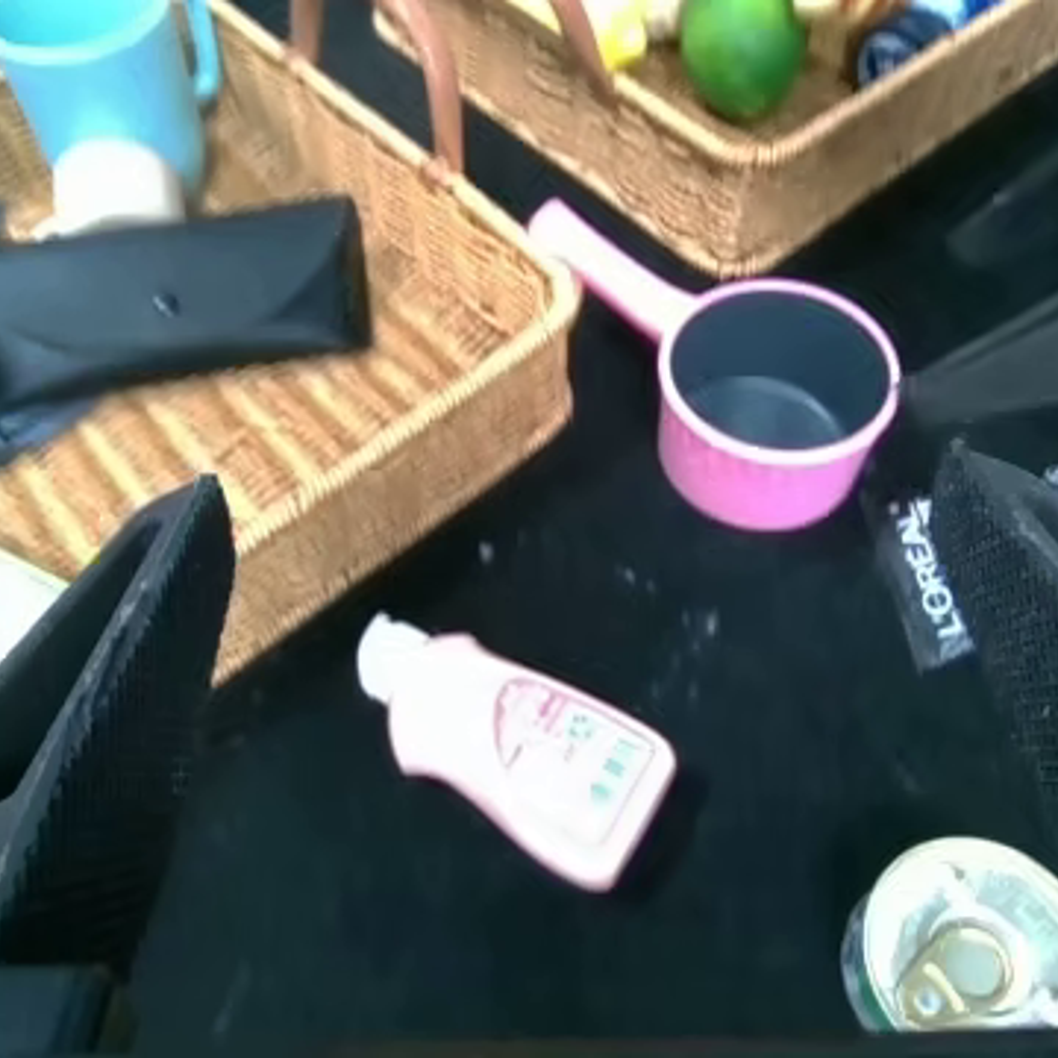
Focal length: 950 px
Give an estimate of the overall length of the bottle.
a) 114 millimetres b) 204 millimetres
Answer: a)
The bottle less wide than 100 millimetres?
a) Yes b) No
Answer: a)
